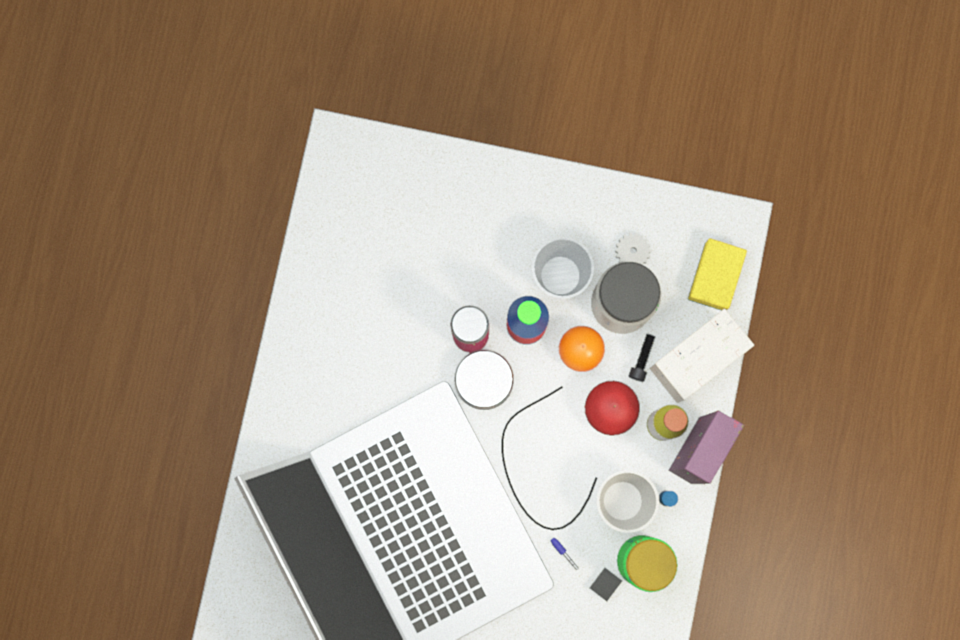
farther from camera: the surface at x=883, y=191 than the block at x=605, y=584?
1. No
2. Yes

2

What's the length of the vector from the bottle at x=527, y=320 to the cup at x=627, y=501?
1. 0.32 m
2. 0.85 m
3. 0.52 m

1

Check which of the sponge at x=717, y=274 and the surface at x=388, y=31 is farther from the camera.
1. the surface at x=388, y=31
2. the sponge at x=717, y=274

1

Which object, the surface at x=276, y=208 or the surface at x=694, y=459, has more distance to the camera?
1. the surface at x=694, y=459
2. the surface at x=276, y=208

2

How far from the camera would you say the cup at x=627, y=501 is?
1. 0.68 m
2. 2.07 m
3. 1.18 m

2

